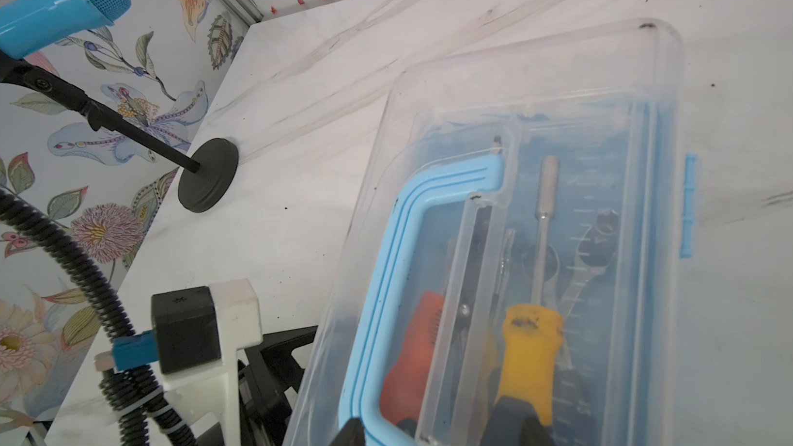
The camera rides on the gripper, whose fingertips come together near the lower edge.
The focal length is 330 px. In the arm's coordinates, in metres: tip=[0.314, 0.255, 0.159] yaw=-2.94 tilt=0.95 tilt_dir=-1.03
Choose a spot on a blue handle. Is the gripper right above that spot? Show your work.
Blue handle: pixel (465, 180)
Going straight down, the gripper lands at: (528, 418)
Gap right in the image ~ 0.007 m, ignoring height (the point only appears left of the landing spot because of the viewpoint)
Gap up in the image ~ 0.094 m
Image right, in the arm's axes = (cos(yaw), sin(yaw)) = (cos(-2.94), sin(-2.94)) = (-0.980, -0.200)
Image up, in the arm's axes = (-sin(yaw), cos(yaw)) = (0.200, -0.980)
Move = gap right * image right + gap up * image up = 0.007 * (-0.980, -0.200) + 0.094 * (0.200, -0.980) = (0.012, -0.094) m
New position = tip + move = (0.314, 0.255) + (0.012, -0.094) = (0.326, 0.161) m
Length of the move = sqrt(0.012**2 + (-0.094)**2) = 0.095 m
Lined up (within 0.02 m)? 0.095 >= 0.02, so no
